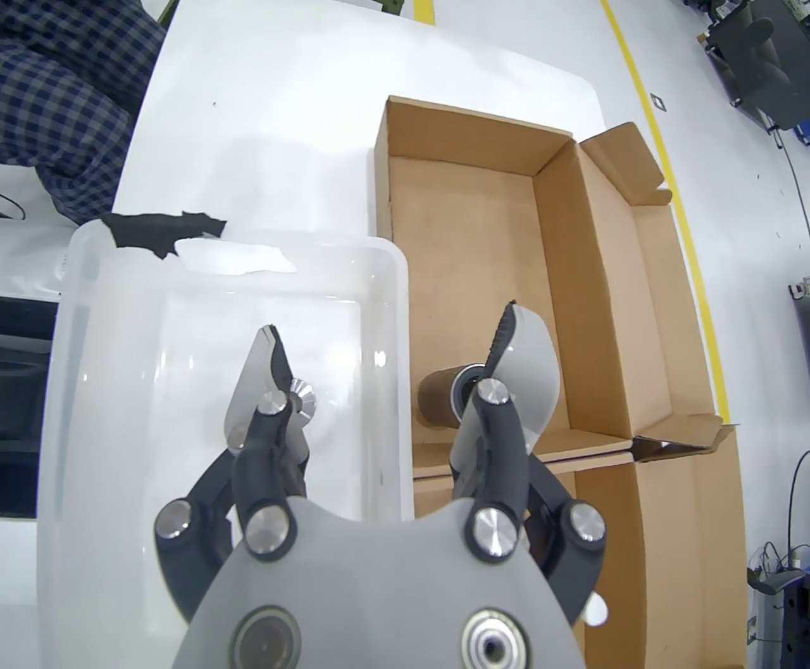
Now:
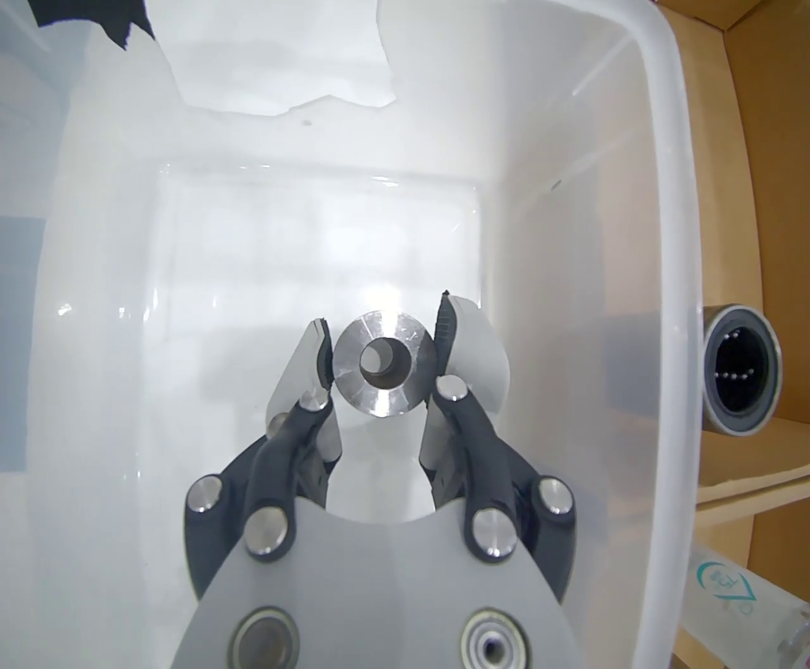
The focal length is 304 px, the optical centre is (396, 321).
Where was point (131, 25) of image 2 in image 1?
[168, 253]
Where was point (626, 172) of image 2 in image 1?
[391, 313]
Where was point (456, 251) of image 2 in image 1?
[346, 335]
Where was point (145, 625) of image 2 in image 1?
[140, 588]
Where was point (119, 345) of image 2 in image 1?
[138, 400]
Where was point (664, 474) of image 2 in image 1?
[399, 442]
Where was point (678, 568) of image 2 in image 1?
[409, 486]
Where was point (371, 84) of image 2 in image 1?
[284, 266]
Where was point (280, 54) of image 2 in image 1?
[239, 259]
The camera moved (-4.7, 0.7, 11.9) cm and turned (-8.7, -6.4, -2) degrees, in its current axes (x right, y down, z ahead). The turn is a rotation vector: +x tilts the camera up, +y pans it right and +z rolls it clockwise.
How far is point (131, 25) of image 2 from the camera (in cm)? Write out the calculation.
Match in image 1: (168, 253)
Lens distortion: too large to triangulate
Estimated depth: about 7.7 cm
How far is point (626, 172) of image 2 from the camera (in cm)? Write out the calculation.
Match in image 1: (391, 313)
Lens distortion: too large to triangulate
Estimated depth: about 8.3 cm
